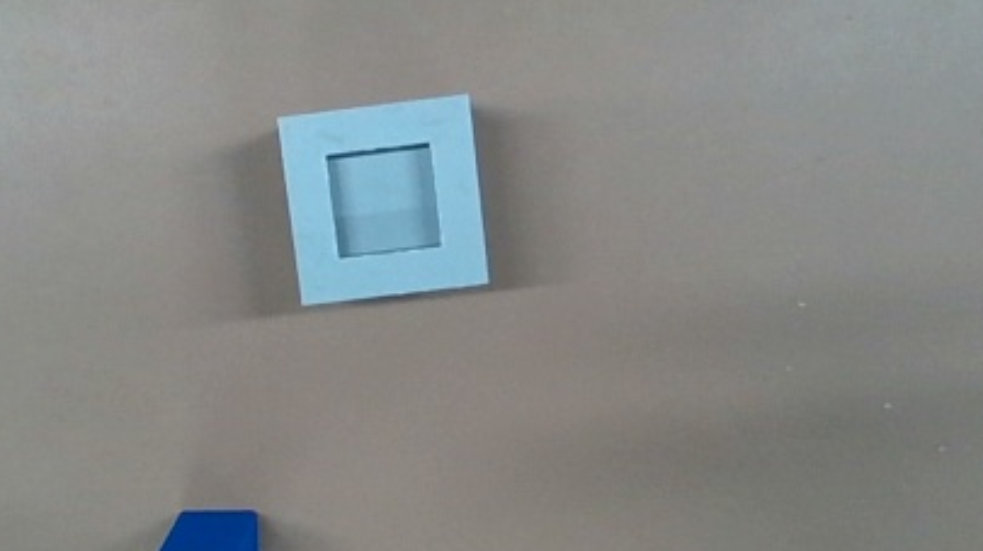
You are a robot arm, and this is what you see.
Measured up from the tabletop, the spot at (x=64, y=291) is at 0 cm.
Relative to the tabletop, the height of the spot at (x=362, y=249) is 7 cm.
